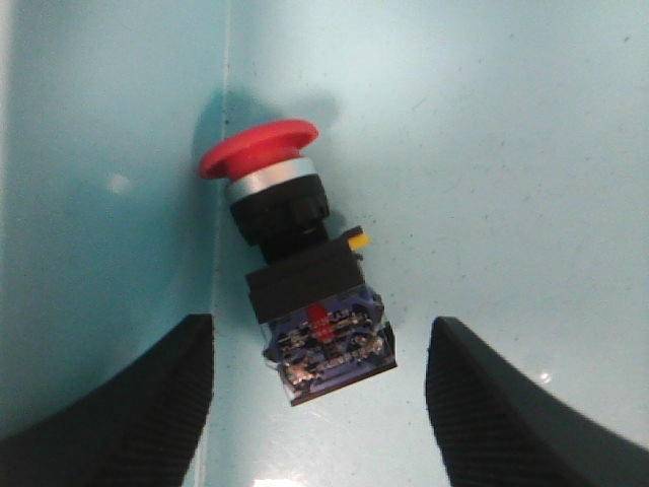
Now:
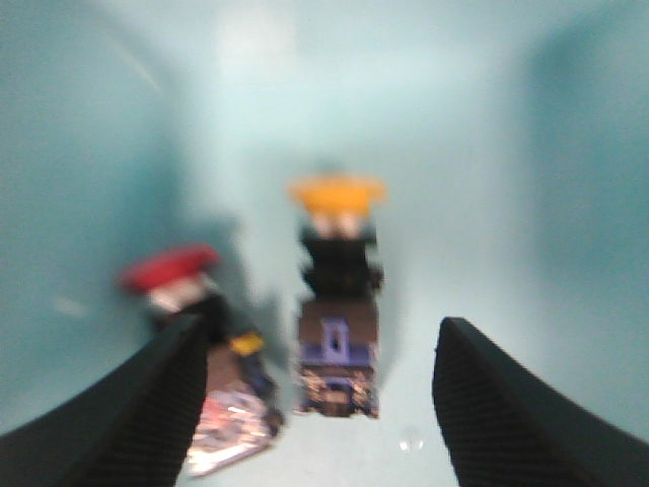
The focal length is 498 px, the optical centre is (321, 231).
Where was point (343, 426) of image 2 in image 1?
hidden
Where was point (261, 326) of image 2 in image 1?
hidden
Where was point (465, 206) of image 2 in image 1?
[607, 101]
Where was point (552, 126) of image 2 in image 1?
out of view
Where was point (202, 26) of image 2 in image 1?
out of view
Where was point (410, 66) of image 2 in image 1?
out of view
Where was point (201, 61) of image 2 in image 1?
out of view
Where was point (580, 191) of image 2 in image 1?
out of view
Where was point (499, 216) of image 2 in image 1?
[646, 115]
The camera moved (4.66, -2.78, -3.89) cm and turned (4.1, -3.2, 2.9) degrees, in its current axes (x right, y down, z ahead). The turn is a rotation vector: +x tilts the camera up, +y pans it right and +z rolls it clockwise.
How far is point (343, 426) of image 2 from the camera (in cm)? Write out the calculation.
Match in image 1: hidden, so can't triangulate
Estimated depth ≈ 21.5 cm
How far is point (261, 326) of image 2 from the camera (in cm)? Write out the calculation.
Match in image 1: hidden, so can't triangulate
Estimated depth ≈ 21.9 cm
